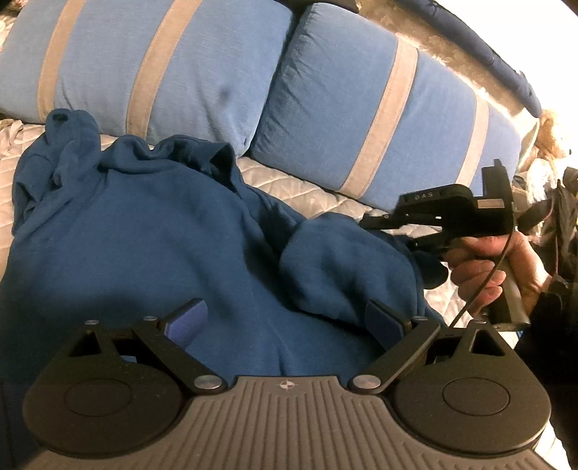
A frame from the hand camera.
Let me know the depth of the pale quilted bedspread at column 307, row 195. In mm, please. 428 millimetres
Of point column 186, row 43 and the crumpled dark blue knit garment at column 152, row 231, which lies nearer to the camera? the crumpled dark blue knit garment at column 152, row 231
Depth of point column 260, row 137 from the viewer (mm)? 411 millimetres
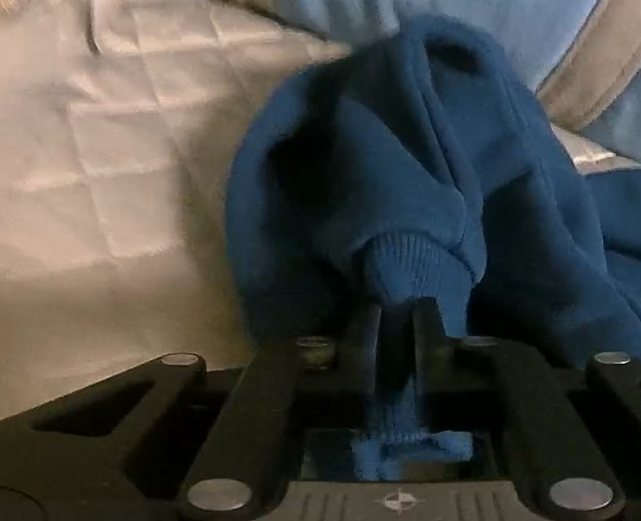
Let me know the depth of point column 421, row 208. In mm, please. 170 millimetres
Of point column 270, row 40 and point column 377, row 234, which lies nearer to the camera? point column 377, row 234
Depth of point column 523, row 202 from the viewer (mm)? 196 millimetres
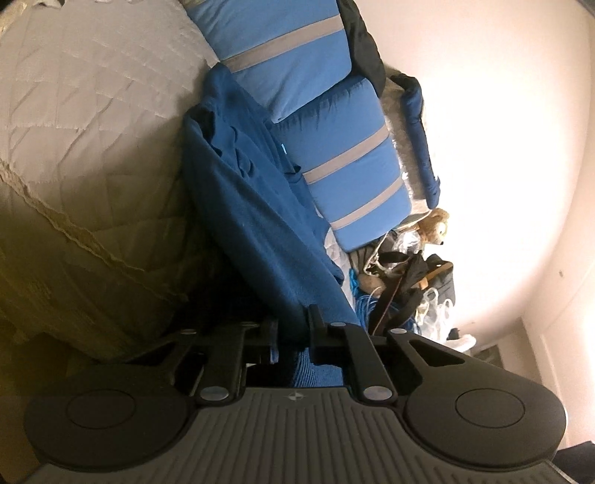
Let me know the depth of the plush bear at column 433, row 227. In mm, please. 1276 millimetres
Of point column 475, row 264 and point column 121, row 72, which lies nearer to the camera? point column 121, row 72
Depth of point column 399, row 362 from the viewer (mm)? 77 millimetres
